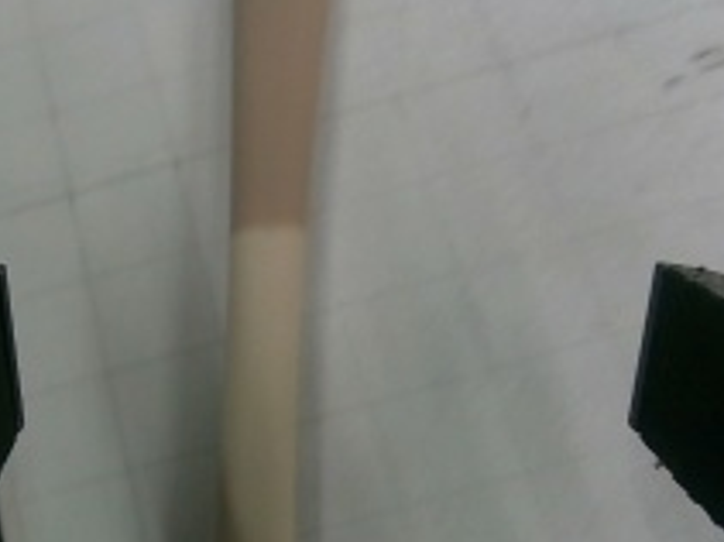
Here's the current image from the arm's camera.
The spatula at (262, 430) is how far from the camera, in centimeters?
Roughly 13.6 centimeters.
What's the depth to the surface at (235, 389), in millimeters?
That's 139 millimeters.
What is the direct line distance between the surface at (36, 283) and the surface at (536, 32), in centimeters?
Somewhere around 11.6 centimeters.
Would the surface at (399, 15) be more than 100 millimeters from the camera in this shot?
yes
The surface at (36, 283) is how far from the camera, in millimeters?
It's 146 millimeters away.
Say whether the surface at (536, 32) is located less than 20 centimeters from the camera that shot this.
yes
